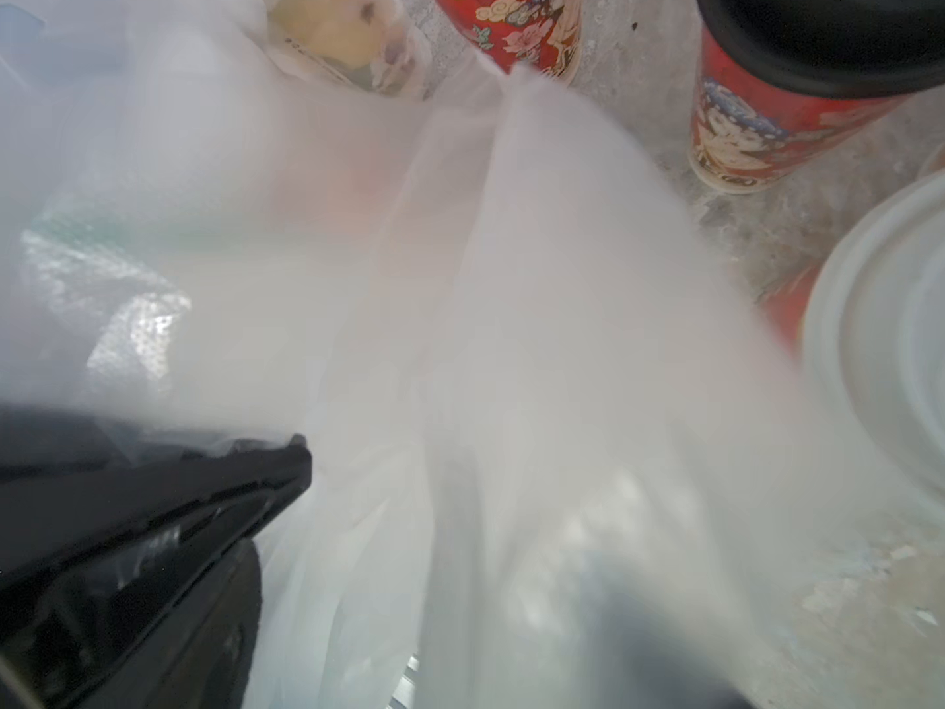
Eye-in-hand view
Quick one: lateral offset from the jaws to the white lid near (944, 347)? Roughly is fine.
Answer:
right 0.12 metres
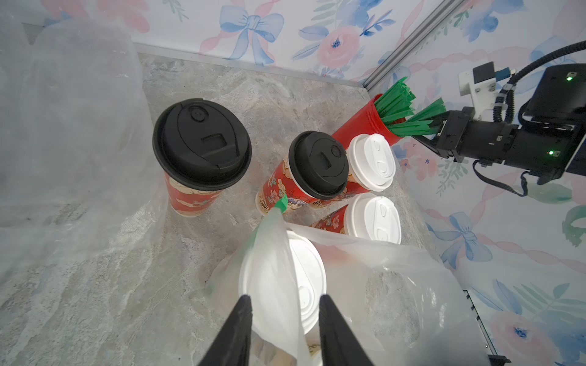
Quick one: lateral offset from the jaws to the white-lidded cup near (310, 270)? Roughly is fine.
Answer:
right 0.02 metres
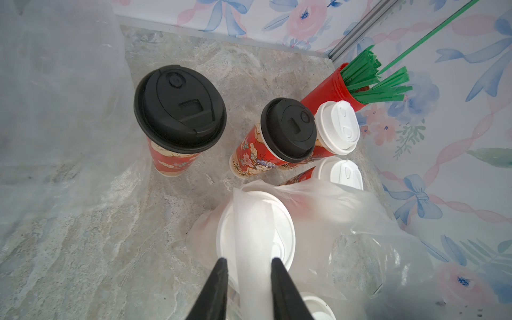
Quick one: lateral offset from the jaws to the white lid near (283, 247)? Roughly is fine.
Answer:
right 0.03 metres
